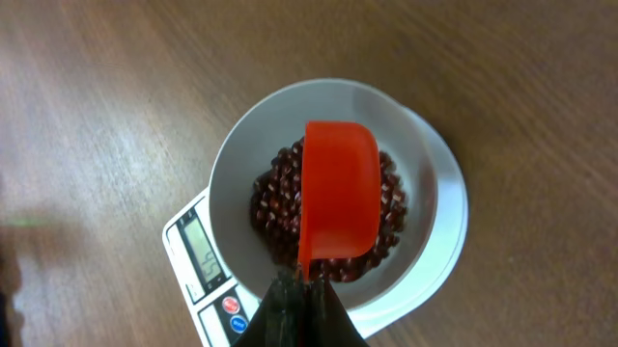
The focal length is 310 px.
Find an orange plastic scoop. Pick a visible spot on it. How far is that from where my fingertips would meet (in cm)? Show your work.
Where the fingertips would meet: pixel (305, 287), depth ~ 9.5 cm
Orange plastic scoop: pixel (340, 221), depth ~ 11.4 cm
Forward = object depth - fingertip depth = 11.4 - 9.5 = 1.9 cm
Right of the fingertips ~ 1.3 cm
Down from the fingertips ~ -1.7 cm
Distance = sqrt(forward**2 + right**2 + down**2) = sqrt(1.9**2 + 1.3**2 + (-1.7)**2) = 2.9 cm
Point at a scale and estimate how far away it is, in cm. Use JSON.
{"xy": [222, 304], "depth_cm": 23.1}
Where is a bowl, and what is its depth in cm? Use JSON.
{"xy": [326, 99], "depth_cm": 17.9}
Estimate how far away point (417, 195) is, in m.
0.173
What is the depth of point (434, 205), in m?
0.138
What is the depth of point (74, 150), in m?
0.355
